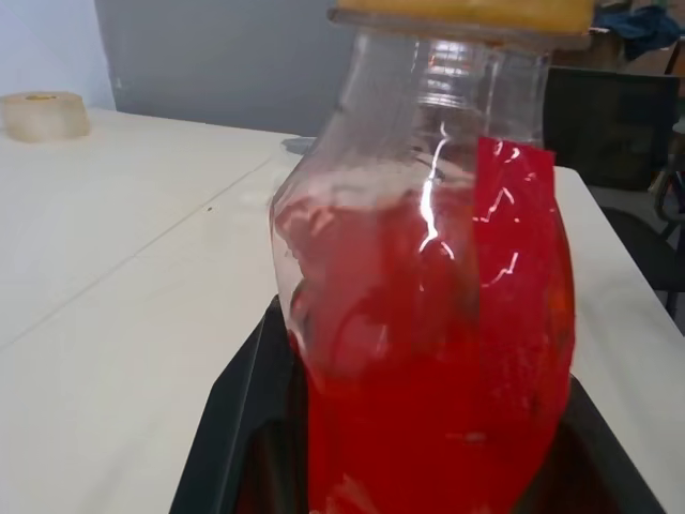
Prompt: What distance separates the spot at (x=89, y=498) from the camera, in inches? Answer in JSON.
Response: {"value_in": 6.7}

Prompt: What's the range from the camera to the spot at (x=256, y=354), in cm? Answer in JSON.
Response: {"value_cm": 6.9}

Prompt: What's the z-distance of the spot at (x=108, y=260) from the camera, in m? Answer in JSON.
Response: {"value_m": 0.319}

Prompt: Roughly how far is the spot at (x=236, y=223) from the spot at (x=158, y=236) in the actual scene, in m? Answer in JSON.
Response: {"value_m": 0.067}

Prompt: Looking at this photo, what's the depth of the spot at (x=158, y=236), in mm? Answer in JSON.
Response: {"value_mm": 357}

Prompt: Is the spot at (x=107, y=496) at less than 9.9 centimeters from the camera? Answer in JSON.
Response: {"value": false}

